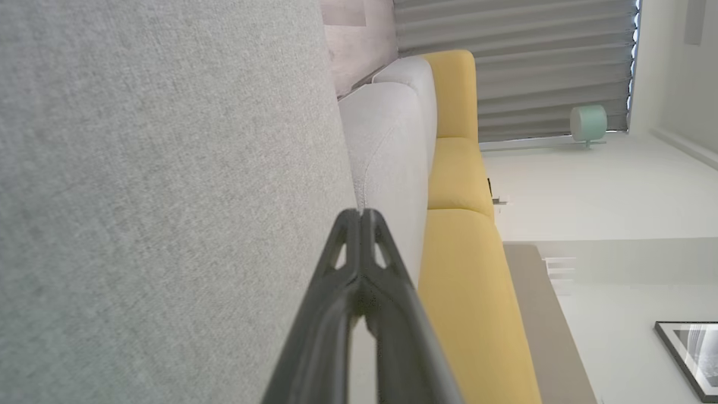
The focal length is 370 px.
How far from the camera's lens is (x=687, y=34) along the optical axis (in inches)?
105.95

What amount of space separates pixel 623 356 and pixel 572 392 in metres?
0.576

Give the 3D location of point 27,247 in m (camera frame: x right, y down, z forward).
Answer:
(-0.089, 0.012, 0.097)

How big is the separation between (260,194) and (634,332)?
200.6 cm

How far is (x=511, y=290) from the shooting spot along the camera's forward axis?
1.259 m

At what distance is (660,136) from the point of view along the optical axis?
303.7cm

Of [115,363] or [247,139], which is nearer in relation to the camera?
[115,363]

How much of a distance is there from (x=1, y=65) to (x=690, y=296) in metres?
2.440

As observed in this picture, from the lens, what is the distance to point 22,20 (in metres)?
0.096

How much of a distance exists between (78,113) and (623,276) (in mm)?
2335

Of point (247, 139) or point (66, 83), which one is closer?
point (66, 83)

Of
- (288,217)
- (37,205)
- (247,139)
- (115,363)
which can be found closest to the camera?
(37,205)

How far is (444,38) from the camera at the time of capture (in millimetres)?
3256

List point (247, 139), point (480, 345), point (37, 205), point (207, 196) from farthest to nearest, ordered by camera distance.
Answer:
point (480, 345) → point (247, 139) → point (207, 196) → point (37, 205)

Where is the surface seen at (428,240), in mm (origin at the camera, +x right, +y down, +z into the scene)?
(276, 152, 1496)

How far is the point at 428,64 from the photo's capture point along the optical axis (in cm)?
251.3

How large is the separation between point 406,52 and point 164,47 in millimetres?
3507

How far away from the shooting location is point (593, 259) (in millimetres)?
1891

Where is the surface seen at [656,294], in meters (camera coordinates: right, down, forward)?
(1.473, 0.459, 1.819)

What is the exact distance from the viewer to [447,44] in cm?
327.2

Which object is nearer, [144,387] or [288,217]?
[144,387]

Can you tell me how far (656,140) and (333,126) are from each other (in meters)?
3.649

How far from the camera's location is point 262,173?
20.7 cm
